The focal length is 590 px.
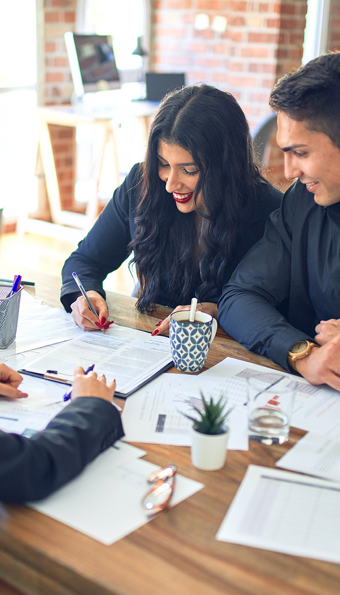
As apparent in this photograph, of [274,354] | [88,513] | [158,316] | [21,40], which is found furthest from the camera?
[21,40]

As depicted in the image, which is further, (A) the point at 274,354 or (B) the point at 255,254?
(B) the point at 255,254

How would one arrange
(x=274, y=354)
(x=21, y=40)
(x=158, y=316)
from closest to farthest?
1. (x=274, y=354)
2. (x=158, y=316)
3. (x=21, y=40)

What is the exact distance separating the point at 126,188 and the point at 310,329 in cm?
70

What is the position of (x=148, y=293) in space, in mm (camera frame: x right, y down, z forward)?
(-59, -11, 1638)

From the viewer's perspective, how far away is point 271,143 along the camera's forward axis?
190 inches

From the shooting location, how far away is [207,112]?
1554mm

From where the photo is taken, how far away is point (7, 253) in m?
4.10

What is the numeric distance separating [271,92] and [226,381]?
699 mm

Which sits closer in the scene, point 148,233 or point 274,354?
point 274,354

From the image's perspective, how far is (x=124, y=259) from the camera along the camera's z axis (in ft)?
6.34

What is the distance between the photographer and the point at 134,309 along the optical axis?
1.58 meters

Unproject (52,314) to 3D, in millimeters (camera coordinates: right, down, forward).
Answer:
(-296, 44, 1498)

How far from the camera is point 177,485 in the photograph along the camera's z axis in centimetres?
83

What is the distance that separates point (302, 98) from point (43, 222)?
3.52 metres

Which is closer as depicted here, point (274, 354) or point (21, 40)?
point (274, 354)

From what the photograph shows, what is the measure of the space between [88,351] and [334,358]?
0.51 m

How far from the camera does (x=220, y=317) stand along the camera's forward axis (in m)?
1.46

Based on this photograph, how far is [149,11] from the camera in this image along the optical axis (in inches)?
205

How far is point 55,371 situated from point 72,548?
1.59 feet

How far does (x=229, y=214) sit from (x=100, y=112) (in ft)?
9.67

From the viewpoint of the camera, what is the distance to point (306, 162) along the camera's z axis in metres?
1.36

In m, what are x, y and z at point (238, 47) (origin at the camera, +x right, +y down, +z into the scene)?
(0.55, -2.00, 4.73)
